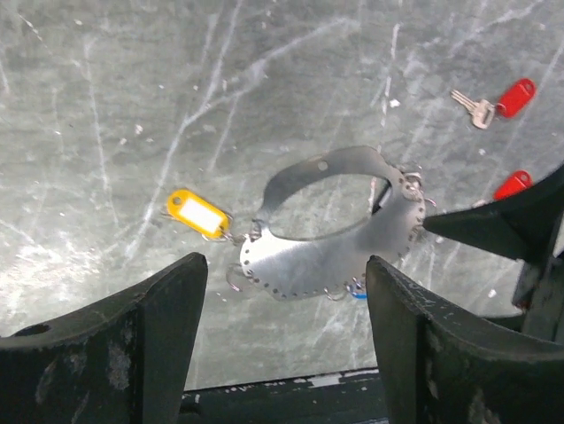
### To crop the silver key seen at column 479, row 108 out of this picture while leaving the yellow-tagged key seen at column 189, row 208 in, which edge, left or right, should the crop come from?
right

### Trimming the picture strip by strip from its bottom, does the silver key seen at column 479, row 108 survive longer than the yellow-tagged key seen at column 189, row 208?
yes

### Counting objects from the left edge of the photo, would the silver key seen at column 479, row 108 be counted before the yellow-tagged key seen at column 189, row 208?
no

